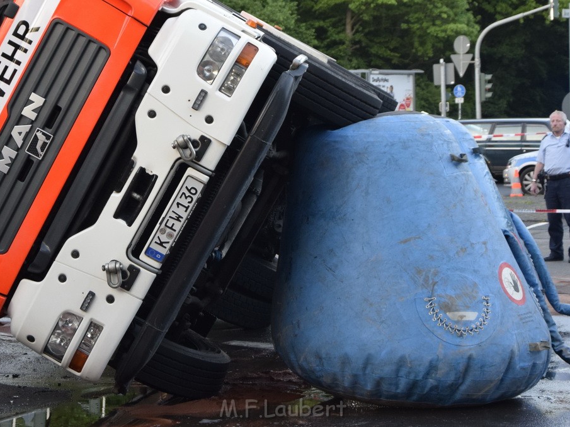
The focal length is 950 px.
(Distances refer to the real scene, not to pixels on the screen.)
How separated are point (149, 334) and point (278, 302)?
3.24 ft

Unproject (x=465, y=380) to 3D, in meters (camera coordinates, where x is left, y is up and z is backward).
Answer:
(-0.90, -0.83, -4.75)

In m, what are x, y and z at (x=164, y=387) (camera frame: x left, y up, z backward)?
(0.64, -0.92, -5.05)

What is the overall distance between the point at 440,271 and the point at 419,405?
0.70 metres

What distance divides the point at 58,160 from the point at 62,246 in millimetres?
406

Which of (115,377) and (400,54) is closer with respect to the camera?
(115,377)

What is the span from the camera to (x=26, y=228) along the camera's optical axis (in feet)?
14.8

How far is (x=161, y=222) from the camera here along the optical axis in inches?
177

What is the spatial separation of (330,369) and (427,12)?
2938 cm

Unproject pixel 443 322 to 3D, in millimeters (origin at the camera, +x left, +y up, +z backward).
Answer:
(-789, -544, -4748)

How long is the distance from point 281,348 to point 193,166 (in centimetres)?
130

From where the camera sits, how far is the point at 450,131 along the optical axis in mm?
5369

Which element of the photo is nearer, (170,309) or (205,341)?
(170,309)

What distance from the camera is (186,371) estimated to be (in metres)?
5.07

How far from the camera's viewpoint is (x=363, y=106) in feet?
17.7

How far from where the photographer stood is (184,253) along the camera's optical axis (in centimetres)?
456

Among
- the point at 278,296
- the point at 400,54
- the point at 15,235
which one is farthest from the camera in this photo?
the point at 400,54

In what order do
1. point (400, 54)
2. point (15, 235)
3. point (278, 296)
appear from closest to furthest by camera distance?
point (15, 235) → point (278, 296) → point (400, 54)

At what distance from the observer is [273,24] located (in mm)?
27468

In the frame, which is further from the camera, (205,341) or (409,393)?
(205,341)

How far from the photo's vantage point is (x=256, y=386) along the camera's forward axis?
5.67m

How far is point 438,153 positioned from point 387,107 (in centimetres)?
143

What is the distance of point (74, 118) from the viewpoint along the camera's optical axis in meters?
4.53
